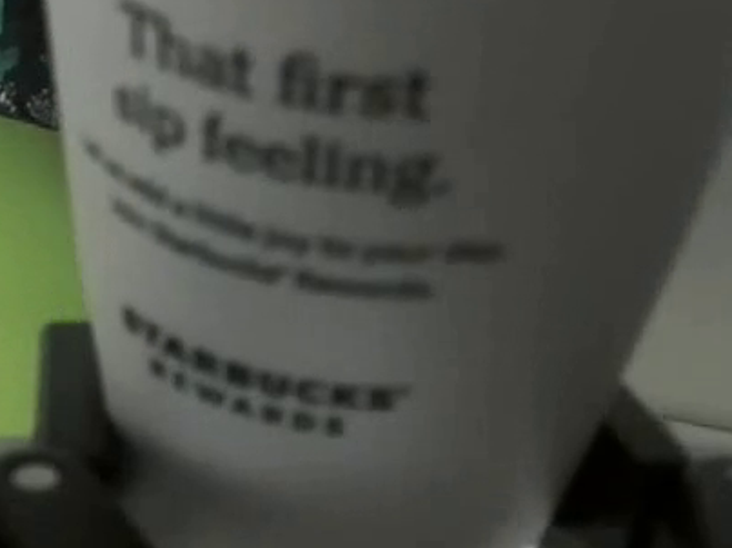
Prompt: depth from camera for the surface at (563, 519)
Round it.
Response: 0.15 meters

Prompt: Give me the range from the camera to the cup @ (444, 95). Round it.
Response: 0.09 meters

